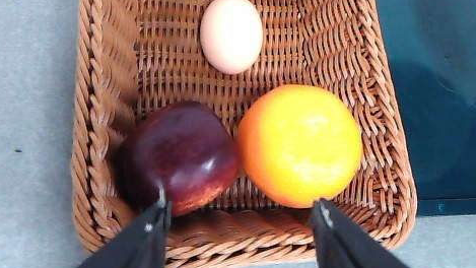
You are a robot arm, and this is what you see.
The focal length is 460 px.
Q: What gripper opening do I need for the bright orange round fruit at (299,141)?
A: 7.3 cm
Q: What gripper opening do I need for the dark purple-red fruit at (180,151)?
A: 6.7 cm
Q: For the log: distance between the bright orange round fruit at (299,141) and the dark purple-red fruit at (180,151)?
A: 6.9 cm
